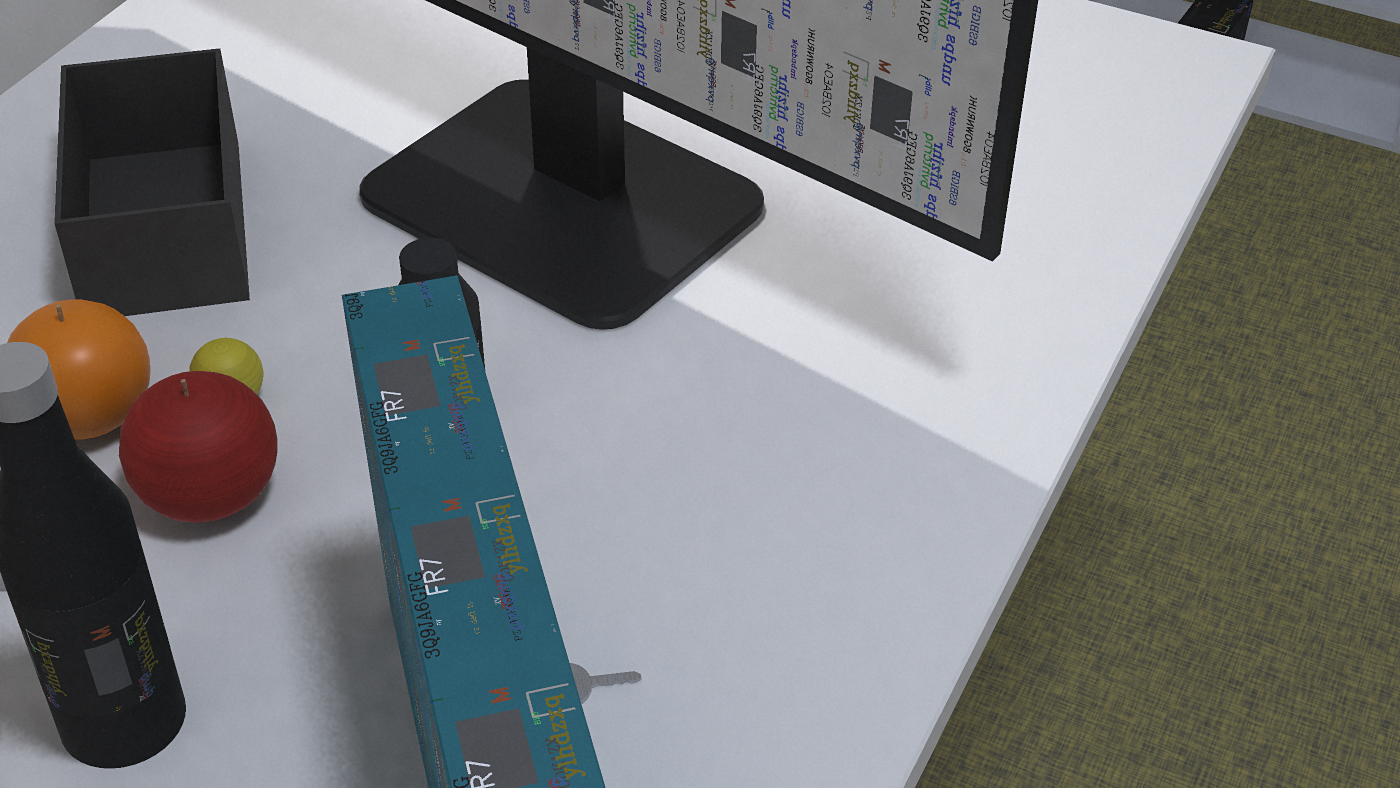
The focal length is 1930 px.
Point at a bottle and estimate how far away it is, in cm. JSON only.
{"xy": [79, 580], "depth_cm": 82.6}
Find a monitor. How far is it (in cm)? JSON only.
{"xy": [739, 76], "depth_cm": 106.0}
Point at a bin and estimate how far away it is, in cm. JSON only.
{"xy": [149, 162], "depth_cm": 125.3}
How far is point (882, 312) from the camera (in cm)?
115.7
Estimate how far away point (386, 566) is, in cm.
92.6
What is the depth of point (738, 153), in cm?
127.1
